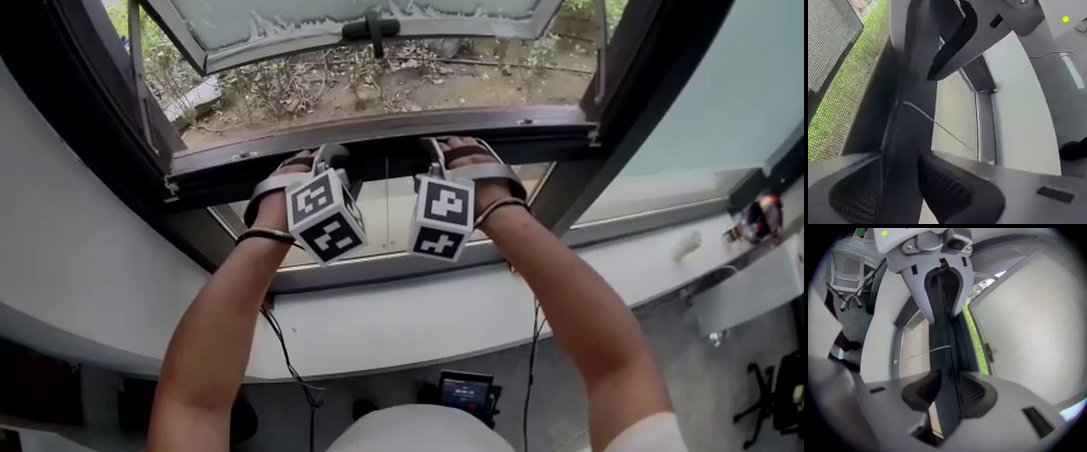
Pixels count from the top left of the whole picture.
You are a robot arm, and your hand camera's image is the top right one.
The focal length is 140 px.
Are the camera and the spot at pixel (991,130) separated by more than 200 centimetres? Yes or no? No.
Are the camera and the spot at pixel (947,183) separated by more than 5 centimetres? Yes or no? Yes.
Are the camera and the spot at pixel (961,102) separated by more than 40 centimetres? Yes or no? Yes.
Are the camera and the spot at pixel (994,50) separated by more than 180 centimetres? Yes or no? No.
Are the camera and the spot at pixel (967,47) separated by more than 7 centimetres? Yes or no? Yes.
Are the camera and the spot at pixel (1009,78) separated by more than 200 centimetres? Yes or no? No.
